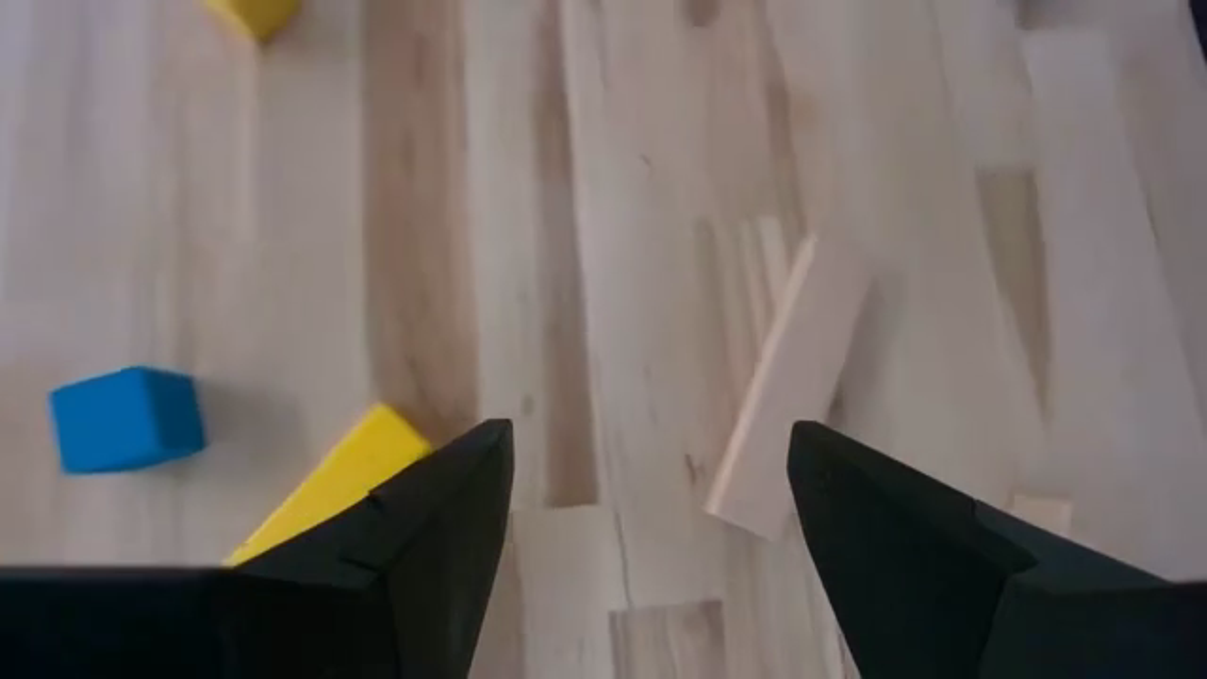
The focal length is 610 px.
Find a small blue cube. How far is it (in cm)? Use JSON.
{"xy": [127, 414], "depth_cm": 20.1}
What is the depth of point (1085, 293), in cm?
27.1
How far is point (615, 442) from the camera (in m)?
0.24
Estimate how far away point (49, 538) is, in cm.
21.8
